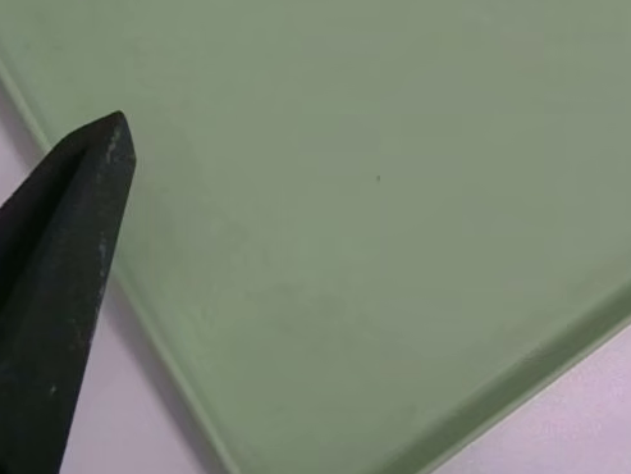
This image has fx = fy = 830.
**Question:** Find the depth of the point at (626, 45). No need to be exact.
**Answer:** 30 centimetres.

**Question:** If I'm looking through this camera, how far away is the point at (269, 119)? No need to be exact.
**Answer:** 27 centimetres.

**Question:** Depth-wise, the point at (45, 210) or the point at (545, 42): which comes first?
**Answer:** The point at (45, 210).

**Question:** closest to cam between the point at (487, 441) and the point at (60, 206)?
**Answer:** The point at (60, 206).

